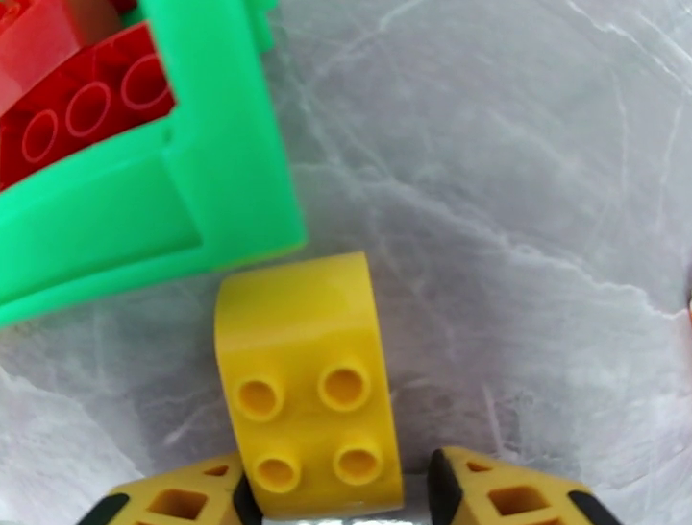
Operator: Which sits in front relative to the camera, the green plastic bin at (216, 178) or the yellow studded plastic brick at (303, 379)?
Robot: the green plastic bin
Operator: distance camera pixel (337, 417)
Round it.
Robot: 7 cm
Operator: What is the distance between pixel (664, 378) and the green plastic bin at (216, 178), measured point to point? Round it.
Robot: 13 cm
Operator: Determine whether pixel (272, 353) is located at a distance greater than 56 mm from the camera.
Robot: yes
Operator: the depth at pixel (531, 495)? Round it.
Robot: 6 cm
